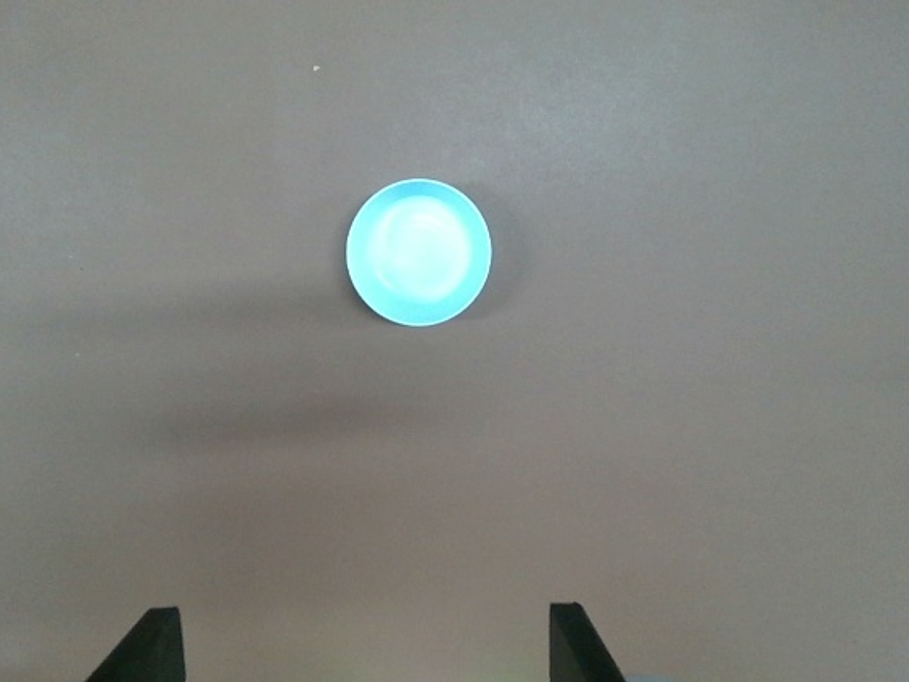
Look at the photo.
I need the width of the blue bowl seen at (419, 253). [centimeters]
12.4cm

